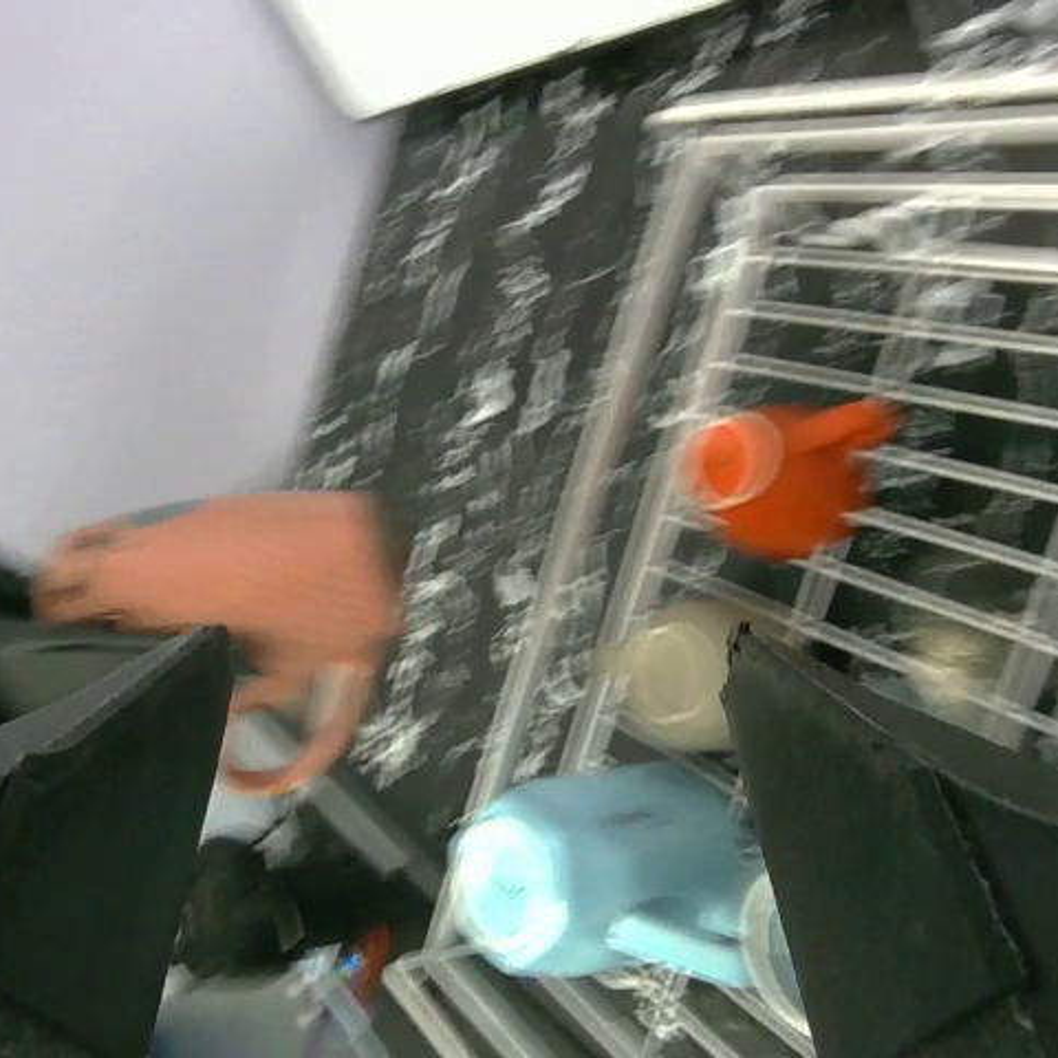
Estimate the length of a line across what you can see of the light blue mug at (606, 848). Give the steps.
Real span ≈ 7.5 cm
Edge pixels: (600, 973), (611, 770)
Span in the image = √((611 − 600)² + (973 − 770)²) = 203 px
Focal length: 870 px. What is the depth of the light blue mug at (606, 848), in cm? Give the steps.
Depth = focal length × real span / span in the image = 870 × 7.5 / 203 = 32.1 cm
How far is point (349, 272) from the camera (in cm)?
76.5
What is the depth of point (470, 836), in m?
0.339
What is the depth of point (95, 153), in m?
0.657
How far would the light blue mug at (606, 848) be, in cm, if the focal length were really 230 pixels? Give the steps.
Depth = focal length × real span / span in the image = 230 × 7.5 / 203 = 8.5 cm
